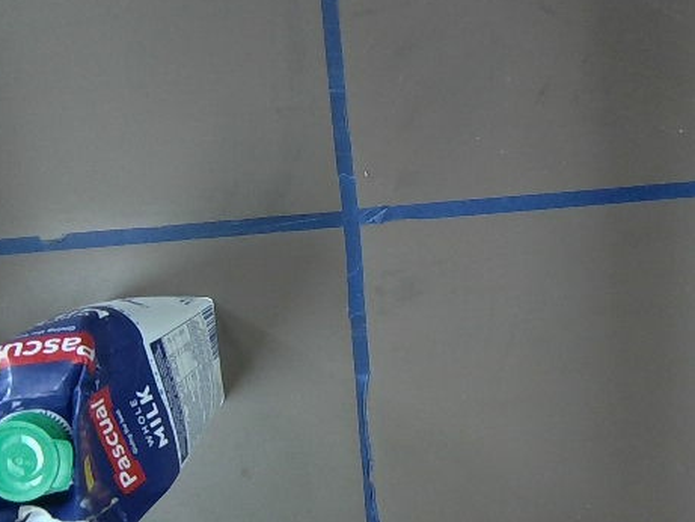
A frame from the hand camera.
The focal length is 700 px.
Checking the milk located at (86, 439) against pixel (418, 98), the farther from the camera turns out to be pixel (418, 98).
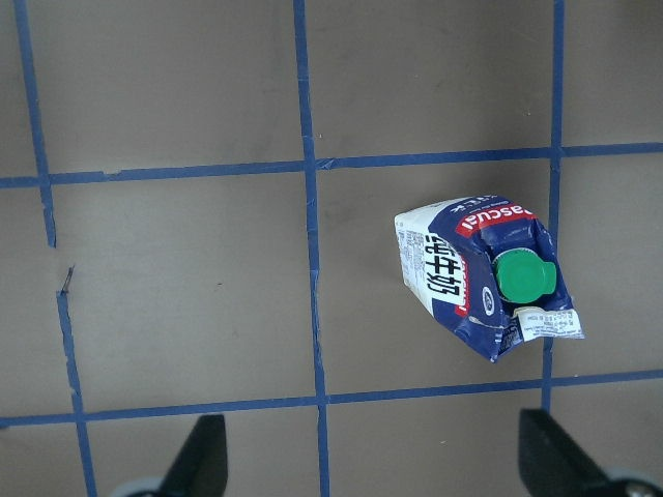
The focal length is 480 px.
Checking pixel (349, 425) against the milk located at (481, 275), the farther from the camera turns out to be pixel (349, 425).
